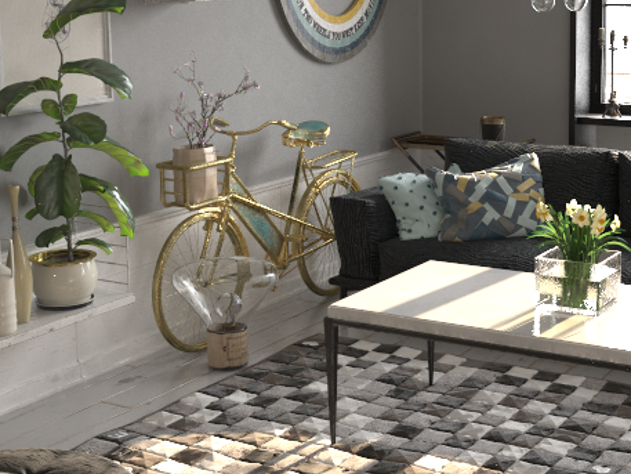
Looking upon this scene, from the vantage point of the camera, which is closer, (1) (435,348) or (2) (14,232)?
(2) (14,232)

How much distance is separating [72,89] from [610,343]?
2314 millimetres

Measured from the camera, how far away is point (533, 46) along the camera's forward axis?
6.63 m

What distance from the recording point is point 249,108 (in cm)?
572

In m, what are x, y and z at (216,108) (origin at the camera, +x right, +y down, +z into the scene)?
(-0.45, -0.58, 5.52)

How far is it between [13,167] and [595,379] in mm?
2343

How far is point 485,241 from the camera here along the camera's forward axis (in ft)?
17.6

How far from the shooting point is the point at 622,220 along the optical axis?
5.39m

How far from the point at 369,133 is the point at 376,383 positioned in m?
2.19

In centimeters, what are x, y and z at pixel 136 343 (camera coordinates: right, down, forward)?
(-75, 44, 523)

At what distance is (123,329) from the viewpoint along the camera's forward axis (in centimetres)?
517

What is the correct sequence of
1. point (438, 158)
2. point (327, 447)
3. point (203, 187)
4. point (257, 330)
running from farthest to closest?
point (438, 158) → point (257, 330) → point (203, 187) → point (327, 447)

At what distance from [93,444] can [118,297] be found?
637 mm

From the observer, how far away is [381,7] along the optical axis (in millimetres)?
6550

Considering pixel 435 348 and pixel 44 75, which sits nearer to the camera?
pixel 44 75

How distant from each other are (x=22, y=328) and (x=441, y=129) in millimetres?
3353

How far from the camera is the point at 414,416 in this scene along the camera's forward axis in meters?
4.41

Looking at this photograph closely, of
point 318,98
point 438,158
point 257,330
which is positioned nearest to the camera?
point 257,330

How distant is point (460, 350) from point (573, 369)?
1.70ft

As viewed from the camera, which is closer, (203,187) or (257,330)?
(203,187)

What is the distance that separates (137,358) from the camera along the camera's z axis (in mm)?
5225

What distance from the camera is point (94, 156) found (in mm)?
4917

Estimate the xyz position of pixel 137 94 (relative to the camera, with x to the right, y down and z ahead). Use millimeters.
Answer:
(-732, -589, 5078)
